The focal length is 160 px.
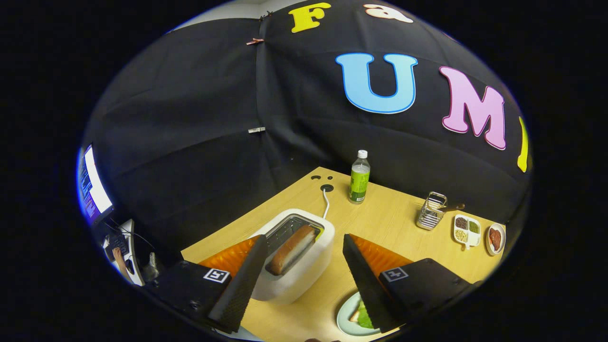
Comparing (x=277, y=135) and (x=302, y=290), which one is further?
(x=277, y=135)

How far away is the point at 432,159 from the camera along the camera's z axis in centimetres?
46.4

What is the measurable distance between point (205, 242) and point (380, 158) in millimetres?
758

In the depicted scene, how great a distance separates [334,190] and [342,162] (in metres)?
0.193

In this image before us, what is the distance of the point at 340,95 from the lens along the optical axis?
573 millimetres

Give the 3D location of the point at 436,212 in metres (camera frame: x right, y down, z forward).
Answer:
(0.374, 0.116, 0.330)

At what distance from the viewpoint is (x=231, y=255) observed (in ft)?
0.310

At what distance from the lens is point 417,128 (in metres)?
0.454

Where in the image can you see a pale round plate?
(346, 319)

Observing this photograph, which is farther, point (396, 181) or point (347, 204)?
point (396, 181)

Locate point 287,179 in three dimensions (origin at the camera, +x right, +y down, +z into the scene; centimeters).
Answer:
(-13.4, 1.7, 97.7)

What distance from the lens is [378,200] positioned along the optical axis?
55.8 centimetres

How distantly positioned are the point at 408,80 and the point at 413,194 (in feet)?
1.827

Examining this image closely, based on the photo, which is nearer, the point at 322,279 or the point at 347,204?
the point at 322,279

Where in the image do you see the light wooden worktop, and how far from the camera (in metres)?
(394, 223), 0.439 metres

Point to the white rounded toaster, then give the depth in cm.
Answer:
(304, 266), 19.1 cm

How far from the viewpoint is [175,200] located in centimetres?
52.6

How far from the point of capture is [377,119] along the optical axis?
54.0cm

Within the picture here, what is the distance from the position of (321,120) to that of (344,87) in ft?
0.718

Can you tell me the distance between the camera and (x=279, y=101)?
2.476 ft
